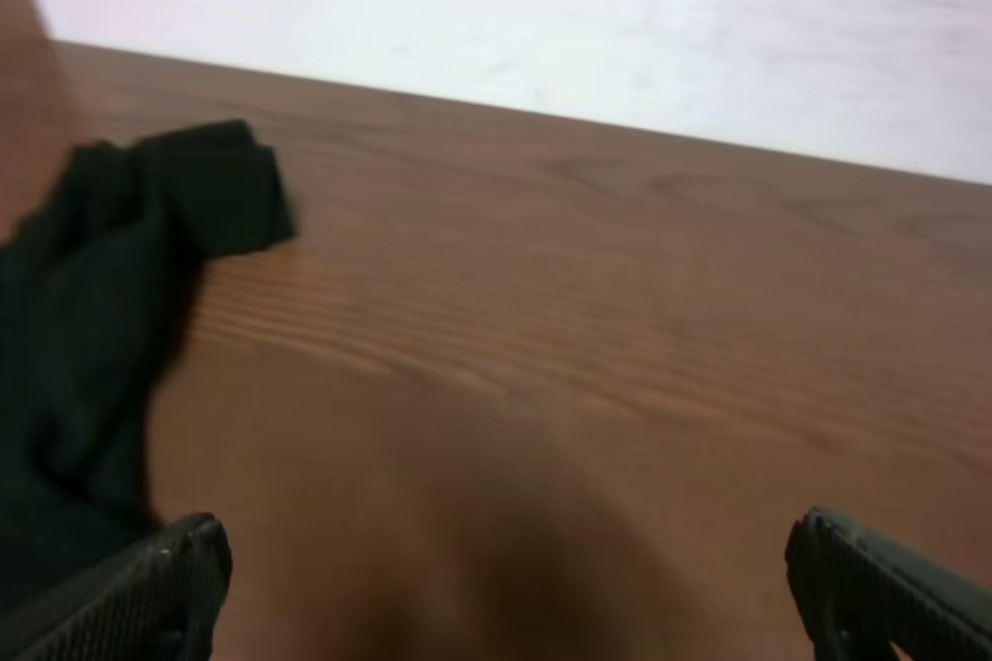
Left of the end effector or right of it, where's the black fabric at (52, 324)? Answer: Left
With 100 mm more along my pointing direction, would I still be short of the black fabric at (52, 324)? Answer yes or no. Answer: Yes
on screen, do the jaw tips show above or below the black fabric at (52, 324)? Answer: Below
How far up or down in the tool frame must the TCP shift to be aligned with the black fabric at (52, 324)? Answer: Down: 39 mm
